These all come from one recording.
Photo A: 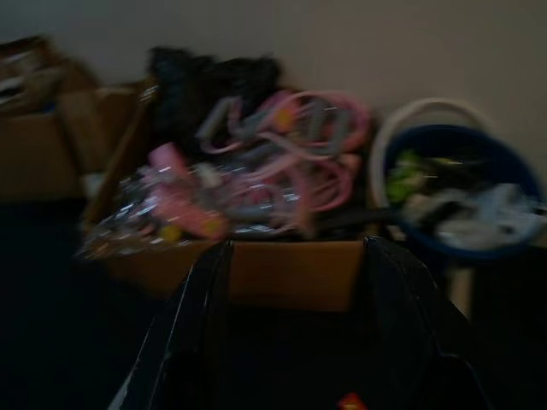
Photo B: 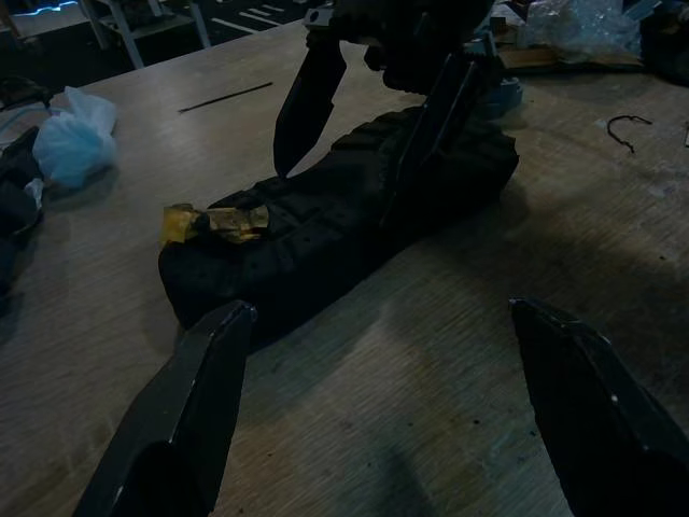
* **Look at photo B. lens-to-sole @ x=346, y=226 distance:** 19.9 centimeters
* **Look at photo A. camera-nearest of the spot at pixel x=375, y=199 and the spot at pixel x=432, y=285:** the spot at pixel x=432, y=285
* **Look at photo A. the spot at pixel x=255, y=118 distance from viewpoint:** 64.9 centimeters
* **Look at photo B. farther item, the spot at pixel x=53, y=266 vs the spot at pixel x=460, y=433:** the spot at pixel x=53, y=266
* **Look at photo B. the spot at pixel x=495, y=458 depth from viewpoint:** 15.0 centimeters
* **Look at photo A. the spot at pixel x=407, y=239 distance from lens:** 63.1 centimeters
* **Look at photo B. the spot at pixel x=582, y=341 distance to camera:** 8.1 centimeters
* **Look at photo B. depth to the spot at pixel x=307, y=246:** 19.0 centimeters
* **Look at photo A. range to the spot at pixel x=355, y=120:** 65.3 centimeters
